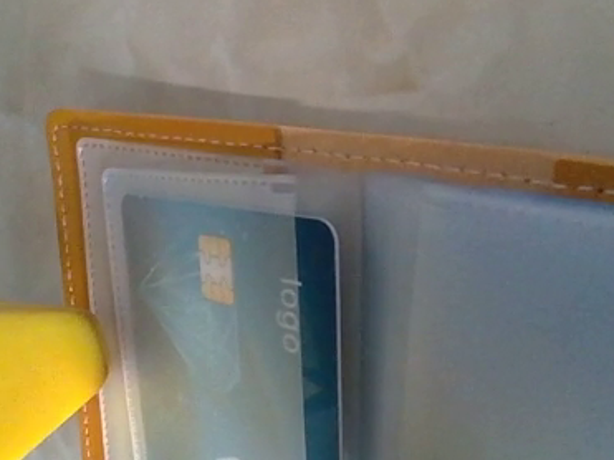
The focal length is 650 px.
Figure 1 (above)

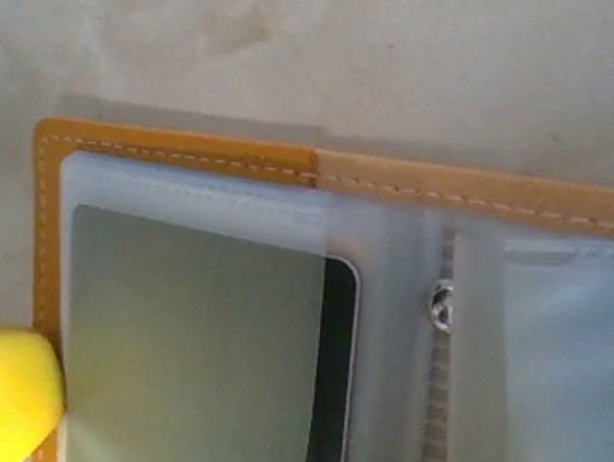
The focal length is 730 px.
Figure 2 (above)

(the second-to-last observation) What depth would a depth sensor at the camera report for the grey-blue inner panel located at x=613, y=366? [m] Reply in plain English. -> The grey-blue inner panel located at x=613, y=366 appears at a camera distance of 0.072 m.
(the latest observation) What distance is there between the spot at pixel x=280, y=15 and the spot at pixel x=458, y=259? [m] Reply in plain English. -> The estimated distance from the spot at pixel x=458, y=259 to the spot at pixel x=280, y=15 is 0.043 m.
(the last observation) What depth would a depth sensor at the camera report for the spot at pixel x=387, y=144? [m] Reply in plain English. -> As far as I can tell, the spot at pixel x=387, y=144 is 0.092 m from the camera.
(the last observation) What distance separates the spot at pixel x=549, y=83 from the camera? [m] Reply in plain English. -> The range from the camera to the spot at pixel x=549, y=83 is 0.078 m.
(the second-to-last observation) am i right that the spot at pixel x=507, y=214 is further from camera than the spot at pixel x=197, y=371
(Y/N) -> N.
